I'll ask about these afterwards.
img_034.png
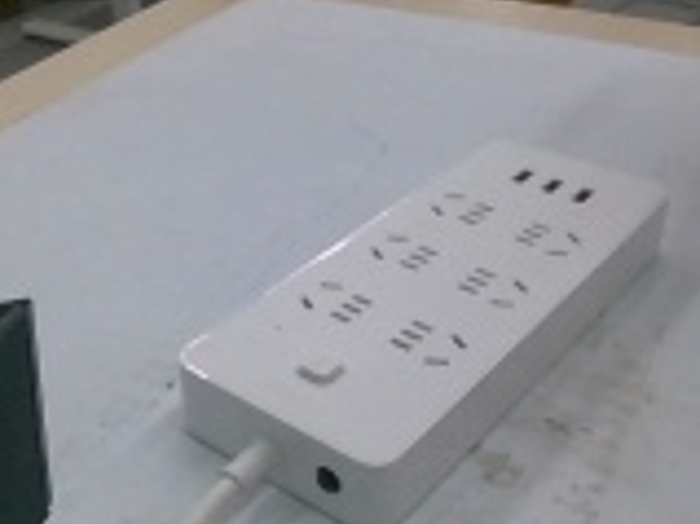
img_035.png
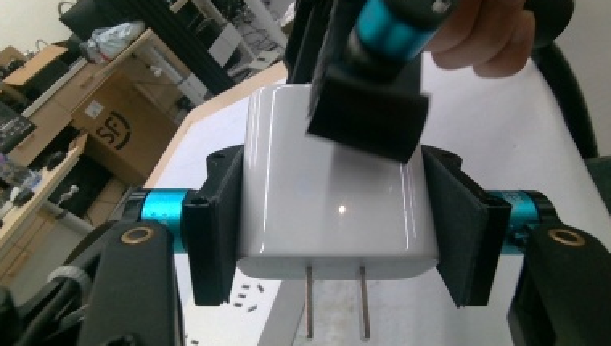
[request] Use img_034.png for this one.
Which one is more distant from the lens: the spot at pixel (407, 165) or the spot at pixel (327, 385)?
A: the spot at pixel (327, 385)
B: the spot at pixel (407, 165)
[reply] B
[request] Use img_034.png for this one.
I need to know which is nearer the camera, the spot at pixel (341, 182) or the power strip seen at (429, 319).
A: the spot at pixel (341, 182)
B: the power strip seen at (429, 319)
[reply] B
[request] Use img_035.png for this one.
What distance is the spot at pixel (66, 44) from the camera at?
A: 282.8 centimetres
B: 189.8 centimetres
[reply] A
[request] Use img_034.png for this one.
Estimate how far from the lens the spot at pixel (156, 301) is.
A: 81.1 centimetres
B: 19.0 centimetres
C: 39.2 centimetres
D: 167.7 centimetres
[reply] C
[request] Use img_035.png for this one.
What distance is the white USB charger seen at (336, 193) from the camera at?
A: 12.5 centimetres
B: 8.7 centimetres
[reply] B
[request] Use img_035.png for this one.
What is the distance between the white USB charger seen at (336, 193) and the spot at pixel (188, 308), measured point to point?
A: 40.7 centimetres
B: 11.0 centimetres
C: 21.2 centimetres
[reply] C
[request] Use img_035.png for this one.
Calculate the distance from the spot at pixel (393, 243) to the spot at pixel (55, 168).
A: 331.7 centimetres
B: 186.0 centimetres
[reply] B
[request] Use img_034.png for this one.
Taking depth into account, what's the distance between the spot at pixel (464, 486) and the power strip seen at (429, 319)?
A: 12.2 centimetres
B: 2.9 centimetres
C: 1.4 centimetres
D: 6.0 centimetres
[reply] D
